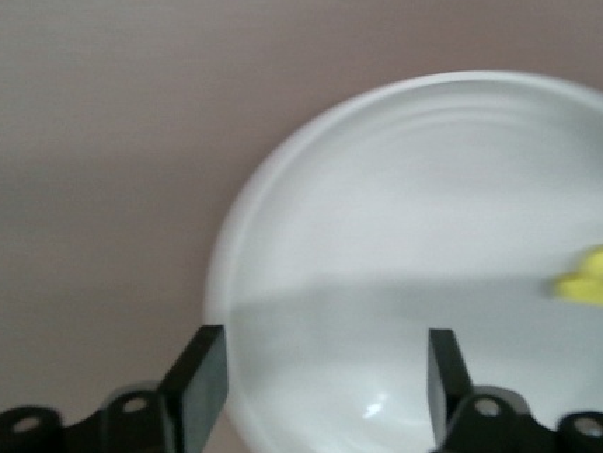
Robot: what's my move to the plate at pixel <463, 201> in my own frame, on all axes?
Approximately 5.1 cm right, 3.6 cm up and 5.8 cm forward.
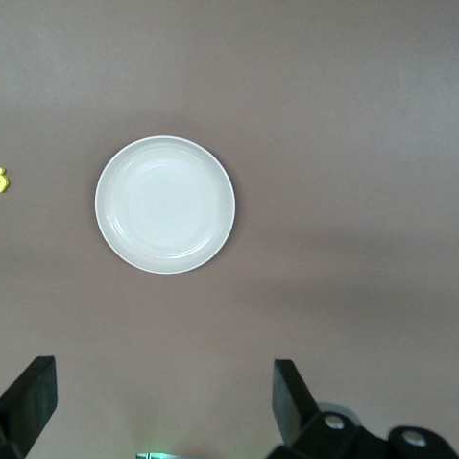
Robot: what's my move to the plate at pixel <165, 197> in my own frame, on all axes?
Approximately 2.5 cm left, 6.6 cm up and 39.0 cm forward.
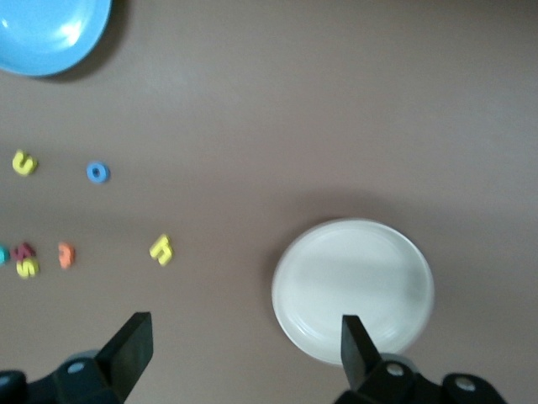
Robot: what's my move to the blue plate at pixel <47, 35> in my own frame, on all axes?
Approximately 25.2 cm left, 23.1 cm up and 24.9 cm forward.
